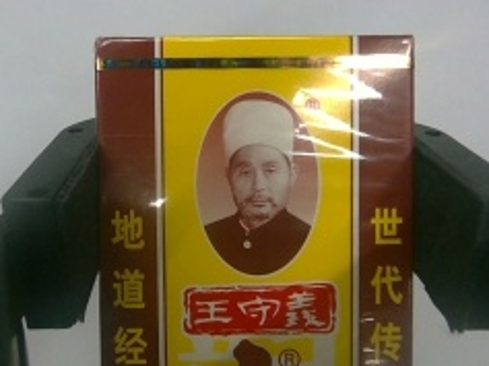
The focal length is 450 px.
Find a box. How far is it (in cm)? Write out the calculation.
Position in the image: (256, 127)
Edges: (102, 223), (411, 223)
Apparent span = 411 - 102 = 309 px
Physical span ~ 6.3 cm
Distance from the camera = focal length * physical span / apparent span = 450 * 6.3 / 309 = 9.2 cm
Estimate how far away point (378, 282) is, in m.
0.091
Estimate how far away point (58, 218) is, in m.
0.072
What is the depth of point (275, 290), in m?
0.091
